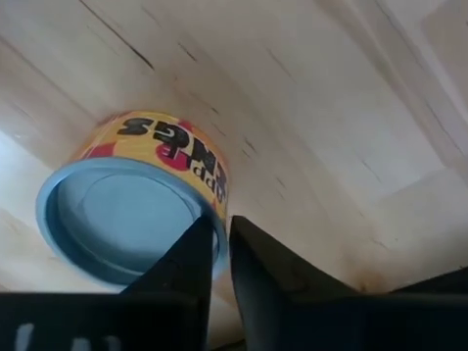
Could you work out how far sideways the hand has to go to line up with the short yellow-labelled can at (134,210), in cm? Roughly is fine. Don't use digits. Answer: left: three centimetres
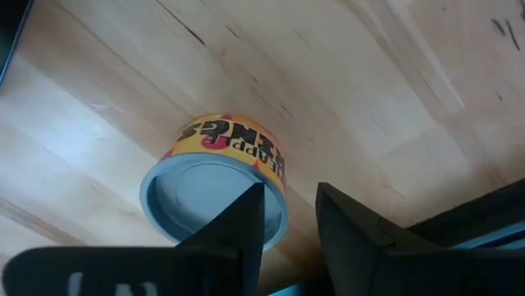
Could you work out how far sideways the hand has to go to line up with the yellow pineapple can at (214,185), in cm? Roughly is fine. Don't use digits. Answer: left: three centimetres
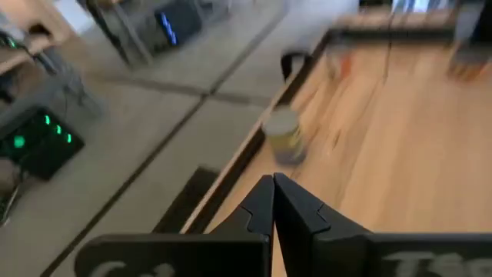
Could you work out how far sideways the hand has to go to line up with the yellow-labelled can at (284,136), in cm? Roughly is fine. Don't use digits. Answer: right: five centimetres
